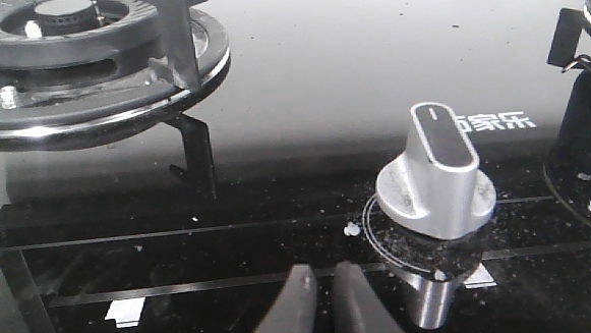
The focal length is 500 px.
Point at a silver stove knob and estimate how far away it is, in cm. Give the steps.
Position in the image: (434, 191)
Edge pixels: (416, 231), (464, 134)
Span in pixels = √((464 - 416)² + (231 - 134)²) = 108 px
Real span ≈ 3.6 cm
Depth = focal length × real span / span in pixels = 500 × 3.6 / 108 = 16.7 cm
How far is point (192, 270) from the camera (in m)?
0.182
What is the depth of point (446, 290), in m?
0.168
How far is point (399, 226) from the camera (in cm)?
18.3
